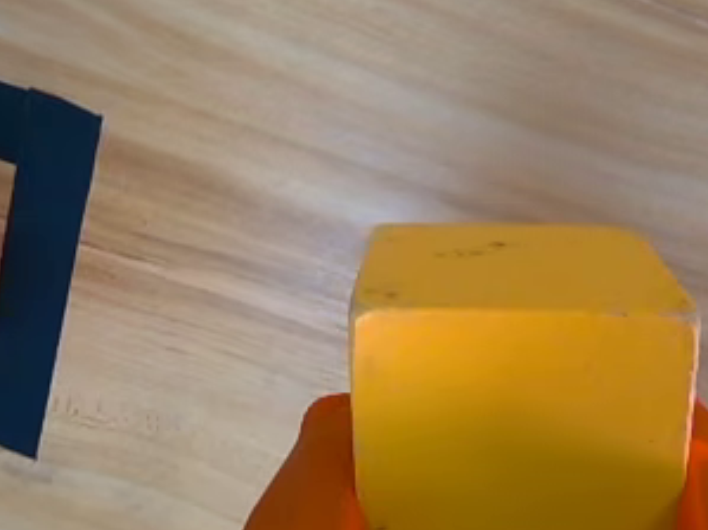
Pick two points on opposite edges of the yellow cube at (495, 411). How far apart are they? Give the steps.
Physical span ≈ 4.2 cm
Opposite edges: (354, 411), (690, 411)
Span in the image = 690 − 354 = 336 px
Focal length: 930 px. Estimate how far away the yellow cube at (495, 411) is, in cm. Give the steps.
Depth = focal length × physical span / span in the image = 930 × 4.2 / 336 = 11.6 cm
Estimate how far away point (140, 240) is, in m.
0.248
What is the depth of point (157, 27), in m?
0.231
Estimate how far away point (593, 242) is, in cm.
13.8
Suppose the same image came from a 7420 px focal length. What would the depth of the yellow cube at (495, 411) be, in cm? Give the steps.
Depth = focal length × physical span / span in the image = 7420 × 4.2 / 336 = 92.8 cm
